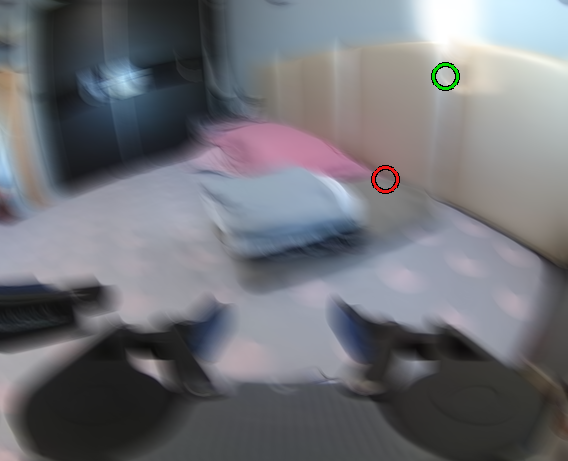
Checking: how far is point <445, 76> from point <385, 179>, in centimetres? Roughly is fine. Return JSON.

{"answer_cm": 40}

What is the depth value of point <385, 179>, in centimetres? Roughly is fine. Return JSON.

{"answer_cm": 81}

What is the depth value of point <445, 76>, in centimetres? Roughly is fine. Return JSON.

{"answer_cm": 63}

